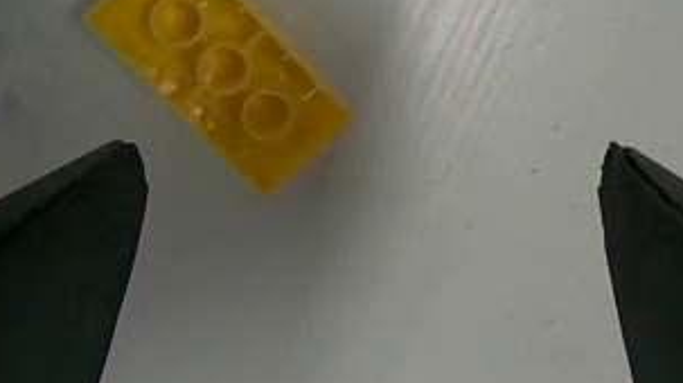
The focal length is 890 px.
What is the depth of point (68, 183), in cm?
12.0
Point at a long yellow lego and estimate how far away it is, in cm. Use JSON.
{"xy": [176, 21], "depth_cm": 21.4}
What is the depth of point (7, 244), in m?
0.099
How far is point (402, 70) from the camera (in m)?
0.249
